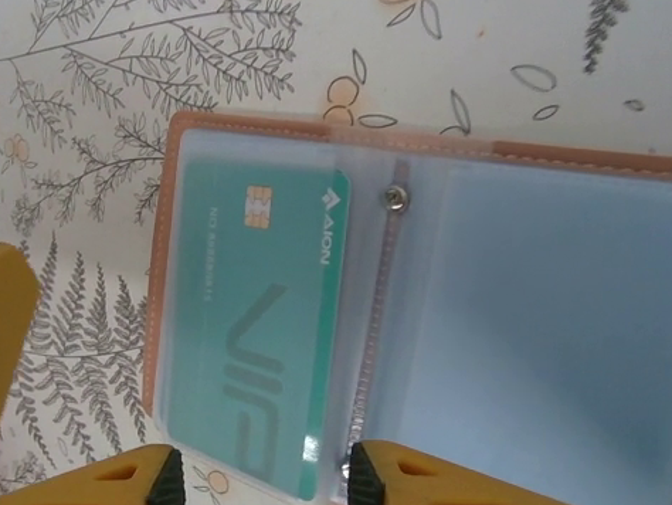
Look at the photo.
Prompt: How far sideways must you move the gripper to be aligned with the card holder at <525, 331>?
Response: right 5.5 centimetres

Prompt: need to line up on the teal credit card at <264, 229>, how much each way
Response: left 0.0 centimetres; up 1.4 centimetres

